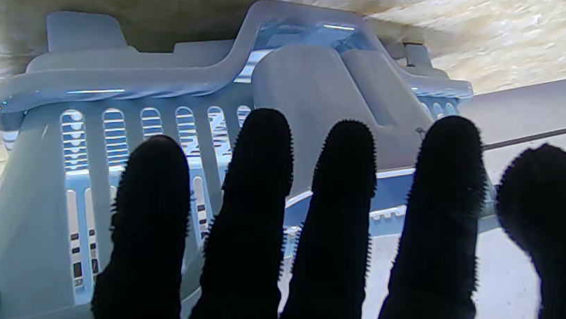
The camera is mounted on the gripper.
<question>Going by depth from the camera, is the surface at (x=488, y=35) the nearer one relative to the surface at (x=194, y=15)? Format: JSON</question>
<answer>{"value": false}</answer>
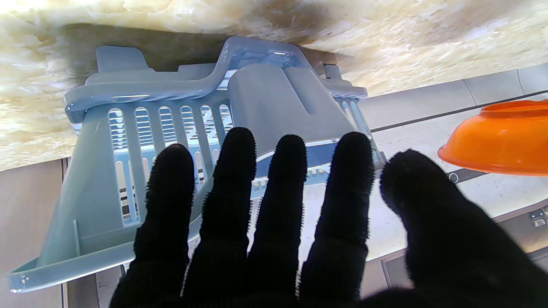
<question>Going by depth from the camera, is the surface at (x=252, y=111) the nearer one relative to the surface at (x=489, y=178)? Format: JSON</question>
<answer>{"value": true}</answer>
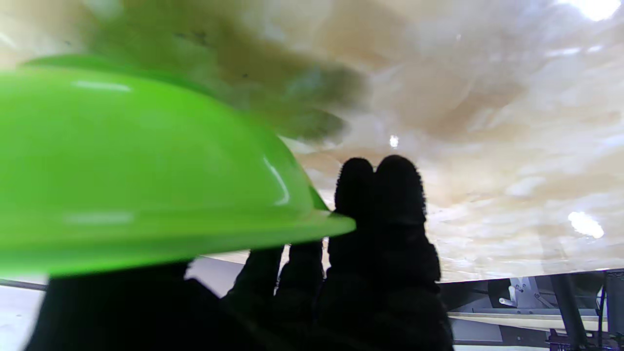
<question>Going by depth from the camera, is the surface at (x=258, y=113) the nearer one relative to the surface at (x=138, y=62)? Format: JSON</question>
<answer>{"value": false}</answer>
